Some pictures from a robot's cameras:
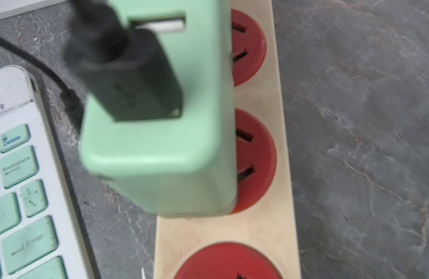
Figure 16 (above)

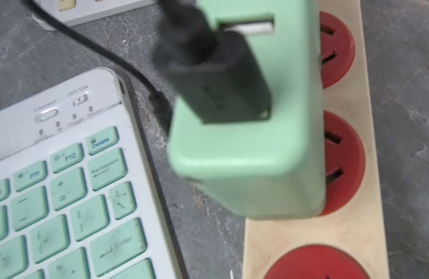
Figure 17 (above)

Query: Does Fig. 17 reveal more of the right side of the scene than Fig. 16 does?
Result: no
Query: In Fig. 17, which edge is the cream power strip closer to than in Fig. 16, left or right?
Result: right
